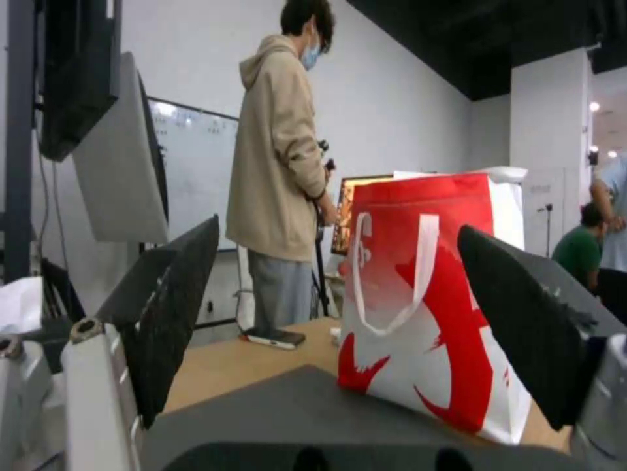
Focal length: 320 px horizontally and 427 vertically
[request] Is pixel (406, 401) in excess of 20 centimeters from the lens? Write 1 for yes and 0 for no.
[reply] 1
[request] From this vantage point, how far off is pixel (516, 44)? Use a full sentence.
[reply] Relative to the camera, pixel (516, 44) sits at a depth of 5.328 meters.
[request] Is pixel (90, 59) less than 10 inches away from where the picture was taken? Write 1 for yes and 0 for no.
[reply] 0
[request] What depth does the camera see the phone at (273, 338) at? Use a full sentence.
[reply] Measured from the camera, the phone at (273, 338) is 0.789 meters away.
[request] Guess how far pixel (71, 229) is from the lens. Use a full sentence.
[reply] The range from the camera to pixel (71, 229) is 2.404 meters.
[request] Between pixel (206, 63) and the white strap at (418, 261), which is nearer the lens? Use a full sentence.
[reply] Looking at the white strap at (418, 261) and pixel (206, 63), what sits nearer the lens is the white strap at (418, 261).
